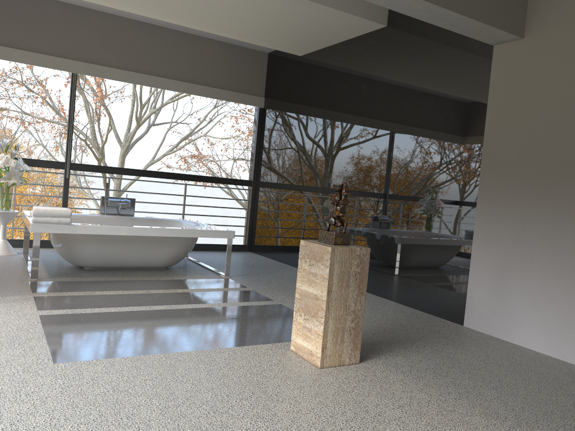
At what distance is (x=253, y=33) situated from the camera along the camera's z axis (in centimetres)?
584

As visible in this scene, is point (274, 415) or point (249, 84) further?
point (249, 84)

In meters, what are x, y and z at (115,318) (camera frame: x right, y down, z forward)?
(-1.19, 0.75, 3.45)

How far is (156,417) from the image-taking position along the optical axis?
82.0 inches

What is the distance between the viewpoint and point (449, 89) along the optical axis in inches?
174

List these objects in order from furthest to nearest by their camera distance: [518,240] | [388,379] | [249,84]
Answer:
[249,84] > [518,240] > [388,379]

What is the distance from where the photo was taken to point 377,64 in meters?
5.28

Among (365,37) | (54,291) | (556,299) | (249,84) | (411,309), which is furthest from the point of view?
(249,84)

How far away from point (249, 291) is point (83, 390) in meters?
2.52

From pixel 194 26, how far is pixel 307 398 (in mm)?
4704

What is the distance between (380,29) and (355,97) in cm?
76

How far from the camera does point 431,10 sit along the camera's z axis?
135 inches

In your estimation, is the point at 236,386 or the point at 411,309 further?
the point at 411,309

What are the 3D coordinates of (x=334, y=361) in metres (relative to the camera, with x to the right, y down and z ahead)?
(0.27, 0.87, 2.88)

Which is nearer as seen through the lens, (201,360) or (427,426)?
(427,426)

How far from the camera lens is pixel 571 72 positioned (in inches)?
137

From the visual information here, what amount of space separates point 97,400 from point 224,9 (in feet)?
13.6

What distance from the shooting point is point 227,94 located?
715cm

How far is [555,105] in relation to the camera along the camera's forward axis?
141 inches

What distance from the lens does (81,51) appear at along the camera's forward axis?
614 cm

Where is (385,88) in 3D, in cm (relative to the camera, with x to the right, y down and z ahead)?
(101, -126, 515)

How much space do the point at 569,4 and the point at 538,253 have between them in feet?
5.84

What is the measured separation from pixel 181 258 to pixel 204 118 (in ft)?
49.6
